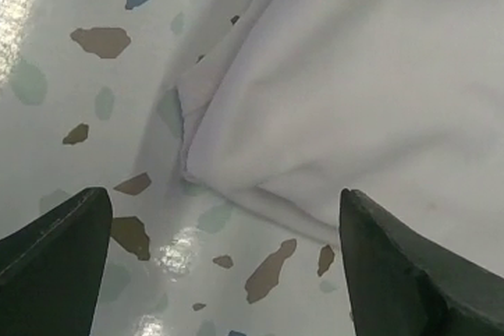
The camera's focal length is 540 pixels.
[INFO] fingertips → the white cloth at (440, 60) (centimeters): 11.4
